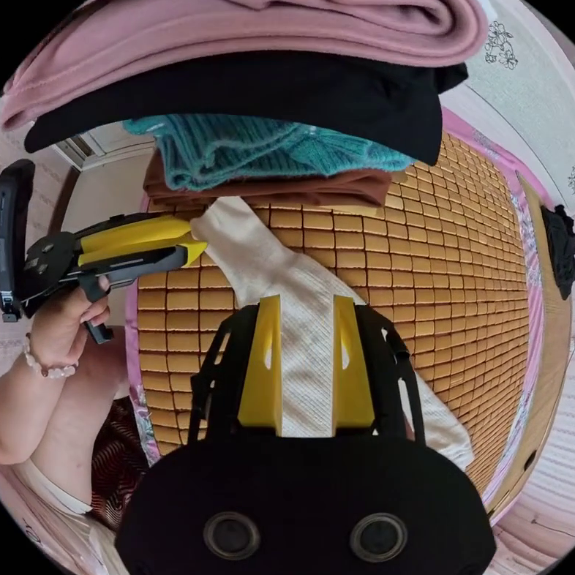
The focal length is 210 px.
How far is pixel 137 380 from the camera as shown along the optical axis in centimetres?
26.0

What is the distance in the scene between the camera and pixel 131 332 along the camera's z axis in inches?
10.49

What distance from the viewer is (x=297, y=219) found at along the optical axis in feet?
0.993

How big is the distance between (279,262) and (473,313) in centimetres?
44.9

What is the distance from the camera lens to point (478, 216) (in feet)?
1.242

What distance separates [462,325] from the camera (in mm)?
340

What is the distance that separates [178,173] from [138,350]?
25.8cm

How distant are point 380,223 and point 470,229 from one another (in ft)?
0.946

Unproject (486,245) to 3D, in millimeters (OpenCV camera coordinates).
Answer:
(521, -120, 378)

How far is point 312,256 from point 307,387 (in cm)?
18.8

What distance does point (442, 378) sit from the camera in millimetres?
322

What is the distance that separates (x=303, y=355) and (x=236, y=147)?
250 millimetres

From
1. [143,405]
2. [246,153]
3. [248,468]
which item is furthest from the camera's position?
[143,405]

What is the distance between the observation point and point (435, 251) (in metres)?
0.341

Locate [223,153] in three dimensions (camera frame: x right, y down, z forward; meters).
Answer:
(-0.061, -0.122, 0.163)

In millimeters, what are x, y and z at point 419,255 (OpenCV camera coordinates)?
(247, -63, 336)

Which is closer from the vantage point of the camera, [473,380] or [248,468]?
[248,468]

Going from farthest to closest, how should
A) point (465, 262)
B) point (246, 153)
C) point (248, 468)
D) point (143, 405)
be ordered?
1. point (465, 262)
2. point (143, 405)
3. point (246, 153)
4. point (248, 468)

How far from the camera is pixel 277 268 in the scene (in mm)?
282

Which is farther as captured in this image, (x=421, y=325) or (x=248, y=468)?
(x=421, y=325)

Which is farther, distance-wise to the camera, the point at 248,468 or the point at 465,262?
the point at 465,262

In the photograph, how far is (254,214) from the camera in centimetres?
28.2

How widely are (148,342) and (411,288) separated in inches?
17.35
